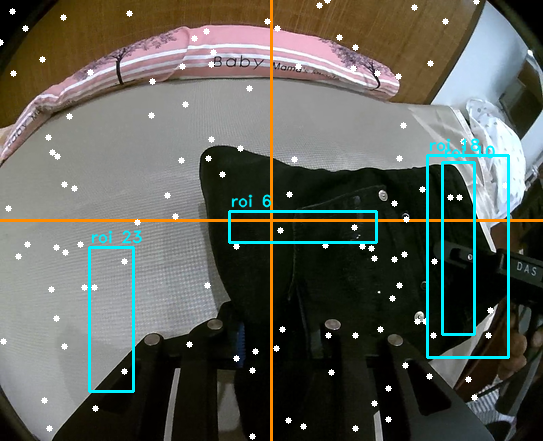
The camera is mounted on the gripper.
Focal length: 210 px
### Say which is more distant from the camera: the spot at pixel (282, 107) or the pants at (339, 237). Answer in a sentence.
Between the spot at pixel (282, 107) and the pants at (339, 237), the object deeper in the scene is the spot at pixel (282, 107).

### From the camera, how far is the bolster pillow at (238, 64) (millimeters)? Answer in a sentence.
The image puts the bolster pillow at (238, 64) at a depth of 301 millimetres.

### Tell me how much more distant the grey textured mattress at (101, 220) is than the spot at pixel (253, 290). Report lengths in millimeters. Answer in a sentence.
From the viewpoint, the grey textured mattress at (101, 220) is farther than the spot at pixel (253, 290) by approximately 44 millimetres.

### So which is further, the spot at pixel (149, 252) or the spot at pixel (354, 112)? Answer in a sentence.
Looking at the spot at pixel (149, 252) and the spot at pixel (354, 112), the one further back is the spot at pixel (354, 112).

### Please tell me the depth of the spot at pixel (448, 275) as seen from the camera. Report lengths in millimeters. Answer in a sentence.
The spot at pixel (448, 275) lies at roughly 137 millimetres from the camera.

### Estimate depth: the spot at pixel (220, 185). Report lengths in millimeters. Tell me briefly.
The spot at pixel (220, 185) sits 131 millimetres from the camera.

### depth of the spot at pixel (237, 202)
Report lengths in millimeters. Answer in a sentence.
The camera is separated from the spot at pixel (237, 202) by 127 millimetres.

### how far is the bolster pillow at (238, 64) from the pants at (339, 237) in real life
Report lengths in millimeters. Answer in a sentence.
The bolster pillow at (238, 64) lies at a distance from the pants at (339, 237) of about 374 millimetres.

